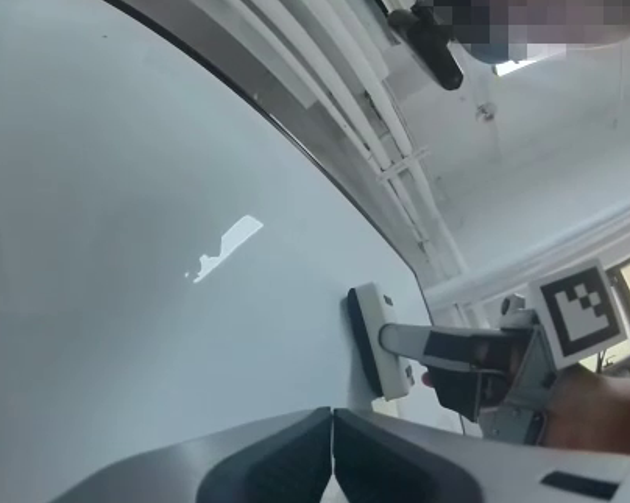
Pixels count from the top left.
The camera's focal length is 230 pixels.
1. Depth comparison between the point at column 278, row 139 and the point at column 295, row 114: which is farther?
point at column 295, row 114
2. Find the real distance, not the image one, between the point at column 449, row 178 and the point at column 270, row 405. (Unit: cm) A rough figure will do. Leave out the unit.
297
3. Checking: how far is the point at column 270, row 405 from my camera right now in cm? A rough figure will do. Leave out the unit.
11
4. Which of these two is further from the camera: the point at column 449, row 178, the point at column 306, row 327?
point at column 449, row 178
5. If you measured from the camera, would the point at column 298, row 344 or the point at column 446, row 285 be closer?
point at column 298, row 344
